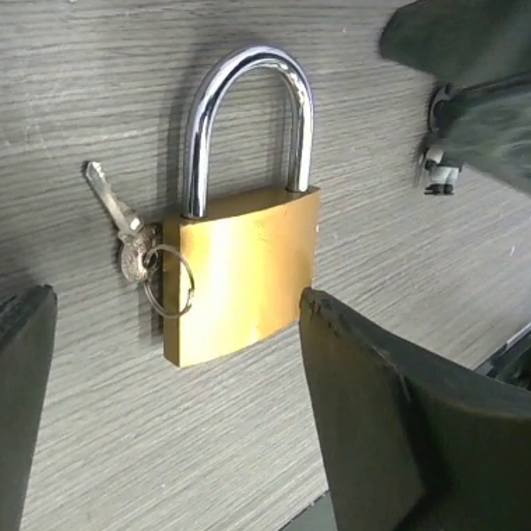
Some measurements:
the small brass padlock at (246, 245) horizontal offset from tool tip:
right: 0.02 m
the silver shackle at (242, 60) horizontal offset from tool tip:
right: 0.02 m
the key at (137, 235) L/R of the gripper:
left
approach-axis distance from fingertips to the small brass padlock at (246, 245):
0.03 m
